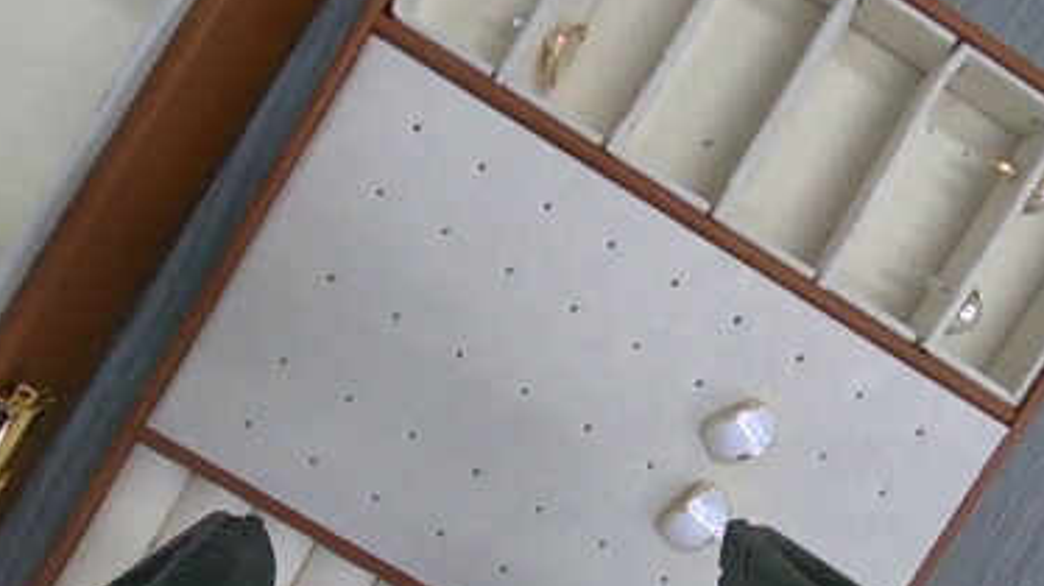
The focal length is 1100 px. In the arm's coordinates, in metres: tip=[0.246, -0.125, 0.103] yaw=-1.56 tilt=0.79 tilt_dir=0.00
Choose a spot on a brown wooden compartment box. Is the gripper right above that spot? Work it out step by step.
Brown wooden compartment box: at (646, 163)
Going straight down, the gripper lands at: (491, 472)
Gap right in the image ≈ 0.033 m
Gap up in the image ≈ 0.063 m
Image right, in the arm's axes = (cos(yaw), sin(yaw)) = (cos(-1.56), sin(-1.56)) = (0.011, -1.000)
Image up, in the arm's axes = (-sin(yaw), cos(yaw)) = (1.000, 0.011)
Move = gap right × image right + gap up × image up = 0.033 × (0.011, -1.000) + 0.063 × (1.000, 0.011) = (0.063, -0.032) m
Goal = tip + move = (0.246, -0.125) + (0.063, -0.032) = (0.309, -0.157) m
Distance to move = √(0.063² + (-0.032)²) = 0.071 m
Lined up (within 0.02 m)? 0.071 ≥ 0.02, so no
